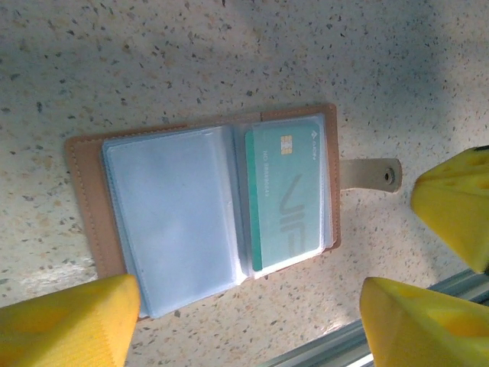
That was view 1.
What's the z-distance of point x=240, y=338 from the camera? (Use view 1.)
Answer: 20.3 centimeters
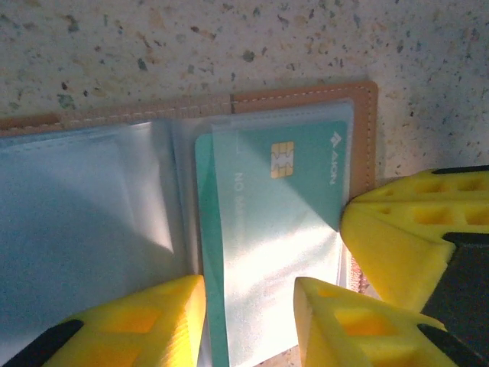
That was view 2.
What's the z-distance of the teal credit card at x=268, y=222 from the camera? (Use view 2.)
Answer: 10.0 centimeters
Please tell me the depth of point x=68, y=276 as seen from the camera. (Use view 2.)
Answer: 8.0 centimeters
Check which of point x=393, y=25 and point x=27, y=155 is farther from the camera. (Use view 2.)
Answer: Point x=393, y=25
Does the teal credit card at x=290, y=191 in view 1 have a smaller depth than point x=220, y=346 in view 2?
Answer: Nope
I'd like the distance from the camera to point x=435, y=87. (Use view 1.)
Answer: 24.1 centimeters
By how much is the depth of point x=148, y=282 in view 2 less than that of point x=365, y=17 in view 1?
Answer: 10.8 centimeters
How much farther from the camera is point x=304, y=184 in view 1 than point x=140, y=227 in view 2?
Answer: 10.3 centimeters
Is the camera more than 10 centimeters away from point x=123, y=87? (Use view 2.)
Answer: Nope
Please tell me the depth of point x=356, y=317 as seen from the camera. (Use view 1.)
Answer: 25.1 centimeters
